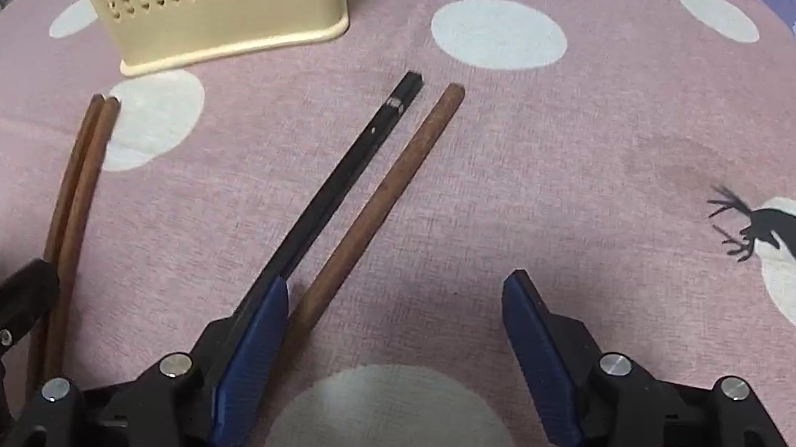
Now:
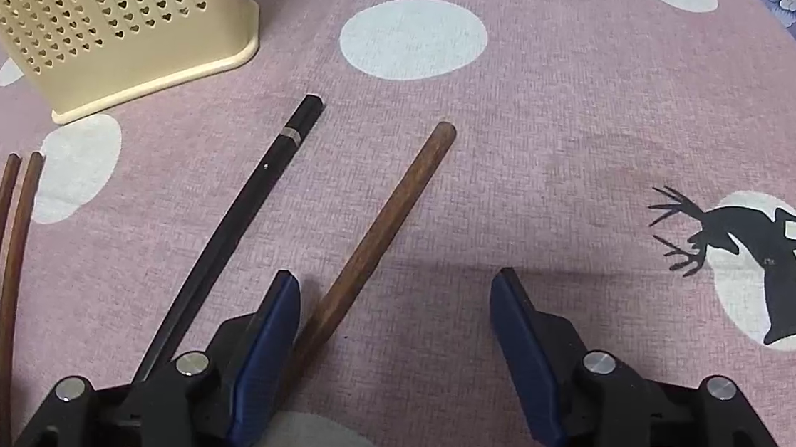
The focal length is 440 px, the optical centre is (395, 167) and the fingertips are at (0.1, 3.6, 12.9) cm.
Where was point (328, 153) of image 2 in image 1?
[429, 126]
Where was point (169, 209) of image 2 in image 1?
[263, 164]
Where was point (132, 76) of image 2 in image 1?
[218, 35]
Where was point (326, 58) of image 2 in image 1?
[420, 42]
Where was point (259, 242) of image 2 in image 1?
[364, 202]
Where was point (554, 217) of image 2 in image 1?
[633, 202]
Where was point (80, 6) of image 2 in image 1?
out of view
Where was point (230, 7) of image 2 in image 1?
out of view
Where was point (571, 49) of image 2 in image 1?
[638, 62]
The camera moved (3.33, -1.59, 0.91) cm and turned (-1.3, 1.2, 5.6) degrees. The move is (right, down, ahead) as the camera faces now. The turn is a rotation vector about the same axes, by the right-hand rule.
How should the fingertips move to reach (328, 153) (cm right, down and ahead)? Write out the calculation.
In image 1: (429, 126)
Lens distortion: small
Corrected for the turn = (429, 126) rotated by (1.3, -1.2, -5.6) degrees = (415, 113)
Disparity in x = 415 − 328 = 87 px
Pixels from centre = 415 − 395 = 20 px
Depth = (focal length × move right − pixels from centre × move ahead) / disparity = (440 × 3.33 − 20 × 0.91) / 87 = (1465.2 − 18.2) / 87 = 1447 / 87 = 16.6 cm
Right of the camera = (x − centre x) × depth / focal length = (328 − 395) × 16.6 / 440 = -2.5 cm
Down from the camera = (y − centre y) × depth / focal length = (153 − 167) × 16.6 / 440 = -0.5 cm
Offset = (right, down, depth) − fingertips = (-2.5, -0.5, 16.6) − (0.1, 3.6, 12.9) = (-2.6, -4.1, 3.7) cm
If I closed now, would that point be between the fingertips? no
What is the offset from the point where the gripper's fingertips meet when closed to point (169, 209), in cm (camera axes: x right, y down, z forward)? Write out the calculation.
In image 1: (263, 164)
Lens distortion: too large to triangulate
Depth by eye ≈ 15.4 cm
Right of the camera ≈ -8.8 cm
Down from the camera ≈ 1.6 cm
Offset = (right, down, depth) − fingertips = (-8.8, 1.6, 15.4) − (0.1, 3.6, 12.9) = (-8.9, -2.0, 2.5) cm
If I closed now, would that point be between the fingertips? no
